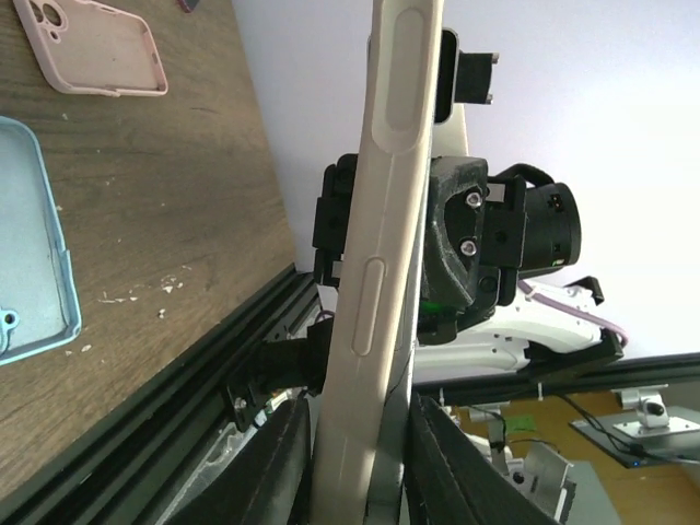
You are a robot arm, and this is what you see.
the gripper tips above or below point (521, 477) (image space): above
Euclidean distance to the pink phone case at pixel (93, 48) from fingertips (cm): 42.3
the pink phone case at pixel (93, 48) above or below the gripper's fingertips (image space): above
